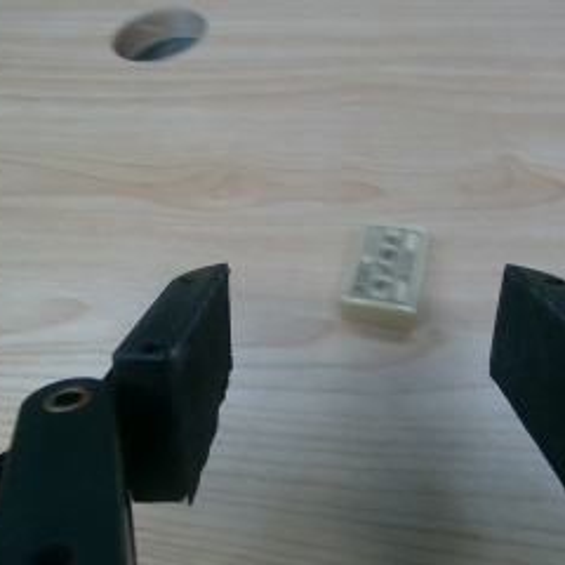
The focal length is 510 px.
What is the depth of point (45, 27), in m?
0.28
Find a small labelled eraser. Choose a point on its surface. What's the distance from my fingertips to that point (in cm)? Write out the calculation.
Where the fingertips would meet: at (352, 311), depth ≈ 11.2 cm
Small labelled eraser: at (384, 278), depth ≈ 15.2 cm
Ahead = object depth − fingertip depth = 15.2 − 11.2 = 4.0 cm
Right of the fingertips ≈ 1.3 cm
Down from the fingertips ≈ -0.7 cm
Total distance = √(ahead² + right² + down²) = √(4.0² + 1.3² + (-0.7)²) = 4.3 cm
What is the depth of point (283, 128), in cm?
21.4
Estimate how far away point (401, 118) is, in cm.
21.0
